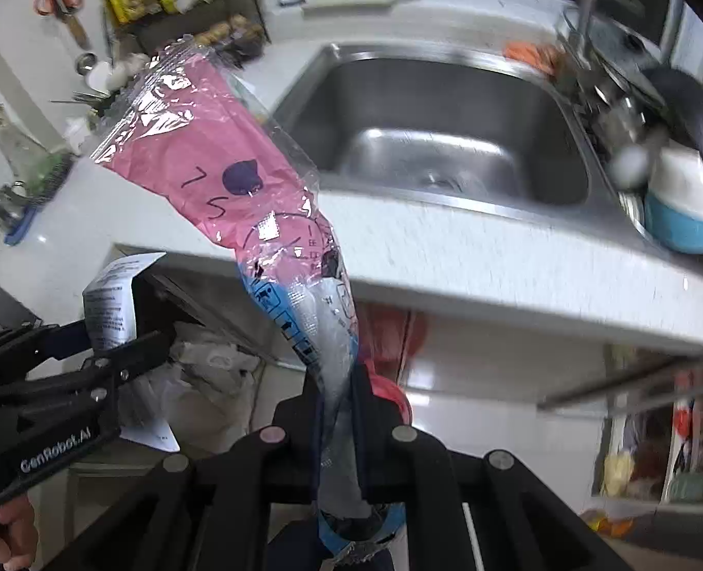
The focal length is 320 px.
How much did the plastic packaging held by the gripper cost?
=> I can't tell from the photo how much the packaging cost.
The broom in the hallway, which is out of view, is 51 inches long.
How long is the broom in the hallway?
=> 51 inches
What distance separates pixel (407, 212) from the leaflet seen at (111, 296)?
=> 229 mm
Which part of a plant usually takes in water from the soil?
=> The roots usually take in water from the soil.
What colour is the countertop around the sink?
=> The countertop is white.
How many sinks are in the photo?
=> There is one sink.
